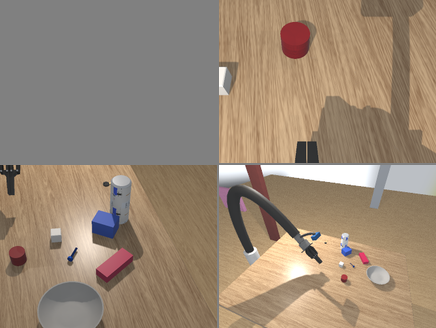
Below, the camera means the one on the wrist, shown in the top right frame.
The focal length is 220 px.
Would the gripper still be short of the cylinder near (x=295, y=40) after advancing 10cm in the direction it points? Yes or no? Yes.
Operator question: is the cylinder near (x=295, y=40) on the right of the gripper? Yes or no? No.
